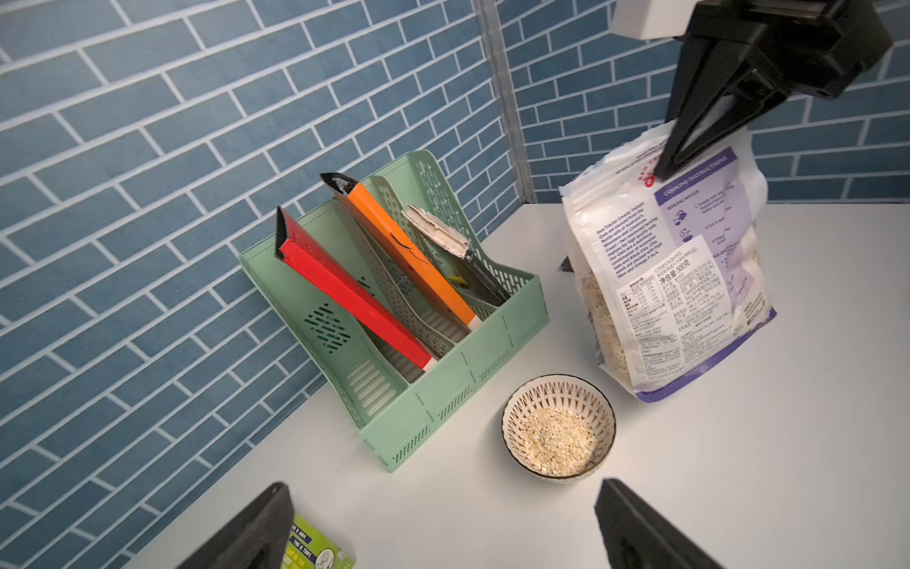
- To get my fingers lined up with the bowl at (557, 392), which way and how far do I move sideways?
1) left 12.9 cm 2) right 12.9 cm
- 2
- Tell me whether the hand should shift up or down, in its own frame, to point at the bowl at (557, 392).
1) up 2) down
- 2
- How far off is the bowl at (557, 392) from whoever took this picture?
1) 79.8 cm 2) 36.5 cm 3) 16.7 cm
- 2
